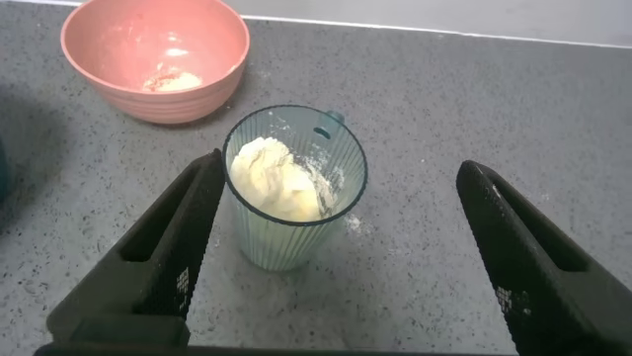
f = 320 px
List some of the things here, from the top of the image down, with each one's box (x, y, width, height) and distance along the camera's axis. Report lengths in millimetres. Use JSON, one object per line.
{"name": "pink bowl", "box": [61, 0, 189, 124], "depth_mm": 334}
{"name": "white powder", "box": [142, 71, 60, 21], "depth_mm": 333}
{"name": "clear plastic cup", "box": [223, 105, 144, 166], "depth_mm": 224}
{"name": "white powder", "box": [345, 214, 16, 19], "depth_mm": 293}

